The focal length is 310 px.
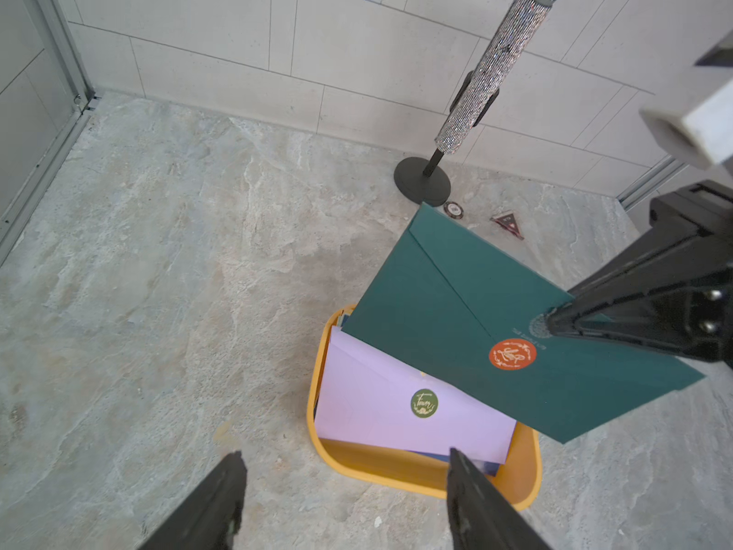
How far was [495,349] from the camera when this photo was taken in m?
0.223

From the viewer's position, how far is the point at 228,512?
0.247 feet

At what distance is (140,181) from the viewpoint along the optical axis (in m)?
0.406

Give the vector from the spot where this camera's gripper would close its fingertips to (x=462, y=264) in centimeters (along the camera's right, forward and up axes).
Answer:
(6.4, 10.0, 5.9)

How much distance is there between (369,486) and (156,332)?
0.889 ft

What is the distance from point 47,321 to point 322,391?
28.8 cm

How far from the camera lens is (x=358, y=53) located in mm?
500

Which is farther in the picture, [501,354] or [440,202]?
[440,202]

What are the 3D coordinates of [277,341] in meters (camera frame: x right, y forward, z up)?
(-0.105, 0.352, -0.074)

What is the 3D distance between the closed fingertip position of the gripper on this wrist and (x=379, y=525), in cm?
26.6

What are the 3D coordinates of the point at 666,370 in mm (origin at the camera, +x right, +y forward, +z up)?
(191, 206, -57)

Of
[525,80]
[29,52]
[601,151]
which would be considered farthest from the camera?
[601,151]

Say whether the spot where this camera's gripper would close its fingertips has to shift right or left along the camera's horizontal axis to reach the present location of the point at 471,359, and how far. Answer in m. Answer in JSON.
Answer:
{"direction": "right", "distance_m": 0.083}

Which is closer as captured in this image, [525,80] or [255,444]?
[255,444]

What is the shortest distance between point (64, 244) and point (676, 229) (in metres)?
0.539

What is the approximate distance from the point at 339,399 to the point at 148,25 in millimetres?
567

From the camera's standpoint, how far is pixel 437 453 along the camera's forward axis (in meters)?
0.332

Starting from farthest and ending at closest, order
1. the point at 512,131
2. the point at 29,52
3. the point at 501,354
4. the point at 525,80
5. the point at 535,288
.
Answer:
1. the point at 512,131
2. the point at 525,80
3. the point at 29,52
4. the point at 501,354
5. the point at 535,288

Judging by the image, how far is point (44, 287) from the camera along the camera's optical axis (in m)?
0.307

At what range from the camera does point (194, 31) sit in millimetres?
458

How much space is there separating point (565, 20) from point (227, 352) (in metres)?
0.653

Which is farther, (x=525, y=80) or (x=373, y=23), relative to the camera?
(x=525, y=80)

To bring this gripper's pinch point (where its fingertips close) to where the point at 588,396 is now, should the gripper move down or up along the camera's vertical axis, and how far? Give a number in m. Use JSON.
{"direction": "down", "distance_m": 0.029}

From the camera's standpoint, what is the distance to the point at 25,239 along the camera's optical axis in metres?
0.326

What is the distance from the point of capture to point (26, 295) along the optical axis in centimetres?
29.8

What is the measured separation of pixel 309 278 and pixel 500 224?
380 millimetres

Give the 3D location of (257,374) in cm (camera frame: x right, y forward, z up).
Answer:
(-12.1, 32.7, -10.3)
